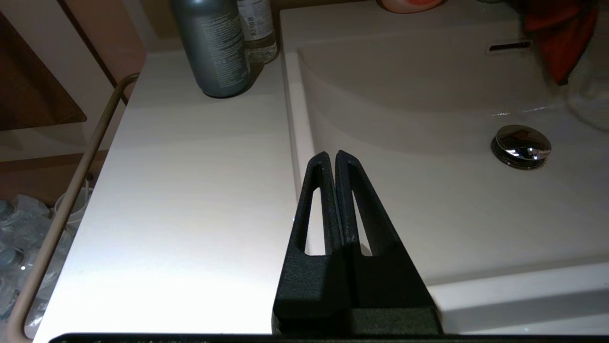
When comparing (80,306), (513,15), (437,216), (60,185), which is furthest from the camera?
(60,185)

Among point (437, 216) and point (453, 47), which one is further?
point (453, 47)

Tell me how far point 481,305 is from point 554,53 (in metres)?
0.410

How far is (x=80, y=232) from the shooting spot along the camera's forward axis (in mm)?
308

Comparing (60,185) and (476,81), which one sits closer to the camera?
(476,81)

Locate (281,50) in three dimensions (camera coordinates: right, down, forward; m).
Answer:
(-0.032, -0.182, 0.444)

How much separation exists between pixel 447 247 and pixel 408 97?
0.229 meters

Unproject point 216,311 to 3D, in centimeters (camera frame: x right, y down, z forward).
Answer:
(-7.2, 11.0, 25.4)

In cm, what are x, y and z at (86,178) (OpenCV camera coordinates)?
(-27.7, 0.2, 39.4)

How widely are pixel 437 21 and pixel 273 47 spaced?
0.234 metres

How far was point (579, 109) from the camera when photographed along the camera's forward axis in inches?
17.80

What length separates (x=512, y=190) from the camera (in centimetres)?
38.8

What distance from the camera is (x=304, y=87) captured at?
35.6 centimetres

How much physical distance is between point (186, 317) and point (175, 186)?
0.143m

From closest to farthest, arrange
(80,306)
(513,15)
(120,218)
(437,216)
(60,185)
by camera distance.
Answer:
(80,306) < (120,218) < (437,216) < (513,15) < (60,185)

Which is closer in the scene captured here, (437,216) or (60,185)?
(437,216)

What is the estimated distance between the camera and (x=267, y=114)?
407 millimetres

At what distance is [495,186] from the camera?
394 mm

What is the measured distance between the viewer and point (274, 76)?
18.15 inches

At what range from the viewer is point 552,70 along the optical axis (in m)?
0.436

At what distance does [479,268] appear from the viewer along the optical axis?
1.066 feet

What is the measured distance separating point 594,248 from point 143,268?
1.518ft

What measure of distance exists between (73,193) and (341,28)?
401 mm
